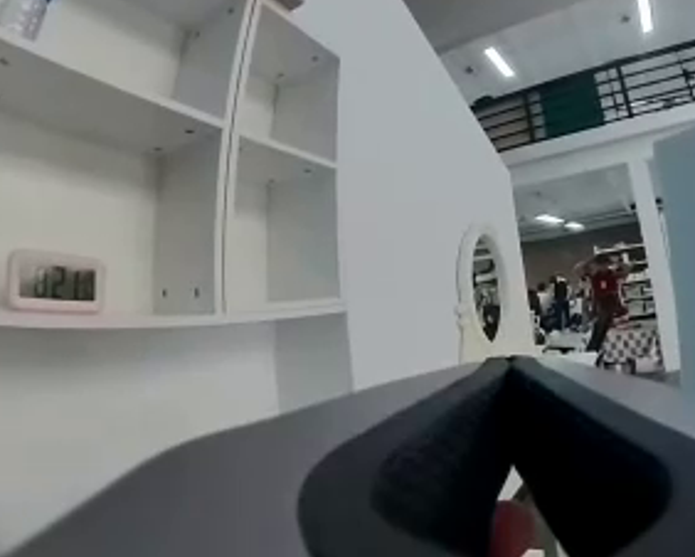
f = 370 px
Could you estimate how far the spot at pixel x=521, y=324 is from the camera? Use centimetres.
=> Measured from the camera, the spot at pixel x=521, y=324 is 218.0 cm away.
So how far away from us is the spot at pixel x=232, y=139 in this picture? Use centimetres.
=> The spot at pixel x=232, y=139 sits 64.6 cm from the camera.
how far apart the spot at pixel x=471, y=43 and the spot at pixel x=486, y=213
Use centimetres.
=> Measured point to point, the spot at pixel x=471, y=43 and the spot at pixel x=486, y=213 are 414.1 cm apart.
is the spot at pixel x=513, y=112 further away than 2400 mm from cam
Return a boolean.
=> True
